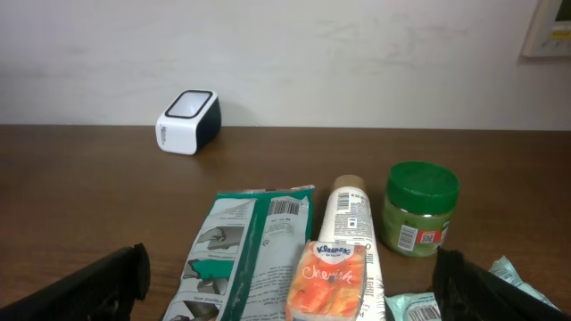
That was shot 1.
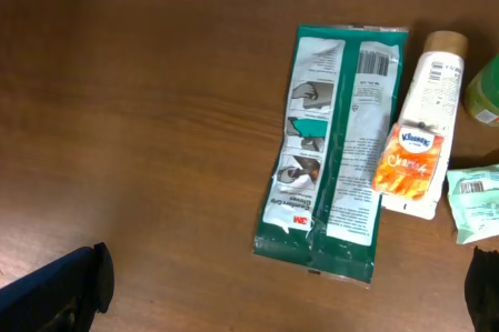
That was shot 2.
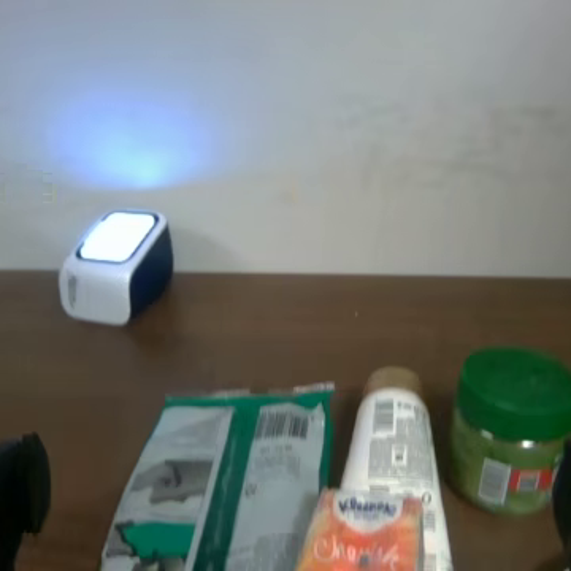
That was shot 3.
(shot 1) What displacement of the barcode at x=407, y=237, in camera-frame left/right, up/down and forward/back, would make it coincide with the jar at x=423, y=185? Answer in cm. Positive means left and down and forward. (-0.7, -5.5, -1.9)
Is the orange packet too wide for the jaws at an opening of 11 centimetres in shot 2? No.
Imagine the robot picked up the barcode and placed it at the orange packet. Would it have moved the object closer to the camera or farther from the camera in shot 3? closer
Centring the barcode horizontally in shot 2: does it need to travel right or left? left
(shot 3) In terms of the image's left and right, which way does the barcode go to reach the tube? right
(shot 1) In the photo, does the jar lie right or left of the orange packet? right
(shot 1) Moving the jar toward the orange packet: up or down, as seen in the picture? down
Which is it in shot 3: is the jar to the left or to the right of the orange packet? right
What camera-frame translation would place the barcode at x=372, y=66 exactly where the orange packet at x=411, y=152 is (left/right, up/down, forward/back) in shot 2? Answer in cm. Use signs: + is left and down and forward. (-2.7, 10.3, -5.5)
